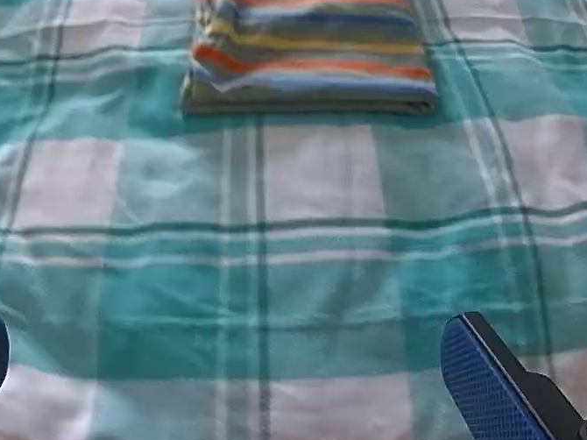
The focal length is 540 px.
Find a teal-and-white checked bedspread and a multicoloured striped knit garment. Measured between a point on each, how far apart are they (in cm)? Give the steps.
Teal-and-white checked bedspread: at (229, 266), depth ≈ 30.4 cm
Multicoloured striped knit garment: at (307, 21), depth ≈ 41.7 cm
Gap in the image plane ≈ 18.4 cm
Depth gap = 41.7 - 30.4 = 11.3 cm
Total distance = sqrt(gap in the image plane^2 + depth gap^2) = sqrt(18.4^2 + 11.3^2) = 21.6 cm
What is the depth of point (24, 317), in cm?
29.8
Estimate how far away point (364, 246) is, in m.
0.304
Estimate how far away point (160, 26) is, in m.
0.438
